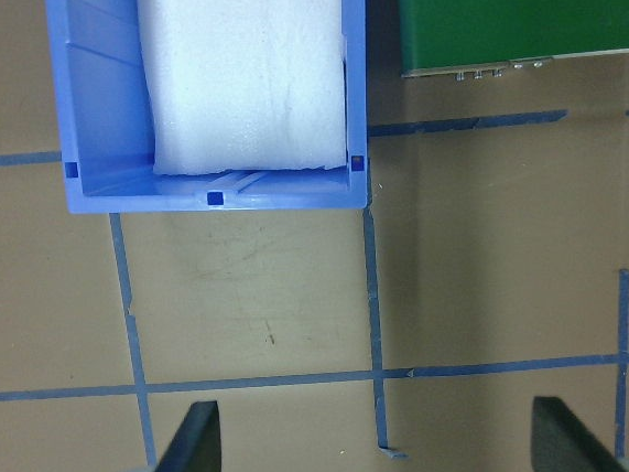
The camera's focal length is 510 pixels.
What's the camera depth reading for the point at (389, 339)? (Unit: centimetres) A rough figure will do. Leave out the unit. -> 50
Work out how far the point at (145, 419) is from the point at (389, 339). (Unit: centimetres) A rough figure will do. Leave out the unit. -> 26
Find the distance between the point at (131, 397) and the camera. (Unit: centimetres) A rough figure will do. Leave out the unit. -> 53
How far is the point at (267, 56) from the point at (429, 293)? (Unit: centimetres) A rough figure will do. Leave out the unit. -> 26
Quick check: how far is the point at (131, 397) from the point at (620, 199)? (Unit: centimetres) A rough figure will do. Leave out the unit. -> 52
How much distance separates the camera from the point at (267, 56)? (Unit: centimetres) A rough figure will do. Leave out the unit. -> 42
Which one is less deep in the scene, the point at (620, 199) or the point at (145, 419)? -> point at (620, 199)
